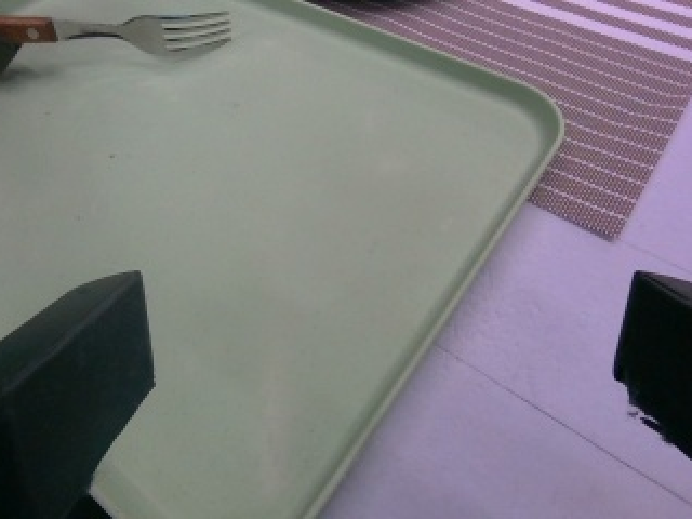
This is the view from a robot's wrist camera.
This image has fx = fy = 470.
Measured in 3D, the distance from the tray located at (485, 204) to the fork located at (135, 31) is 0.241m.
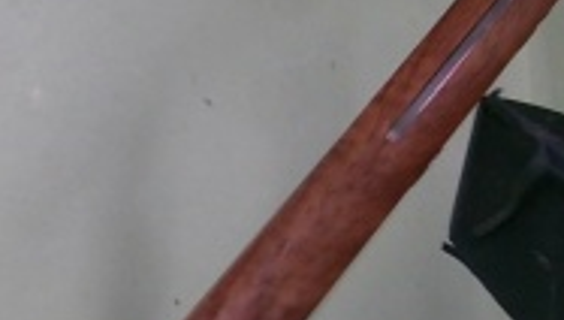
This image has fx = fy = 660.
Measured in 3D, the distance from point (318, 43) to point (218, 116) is 0.042m.
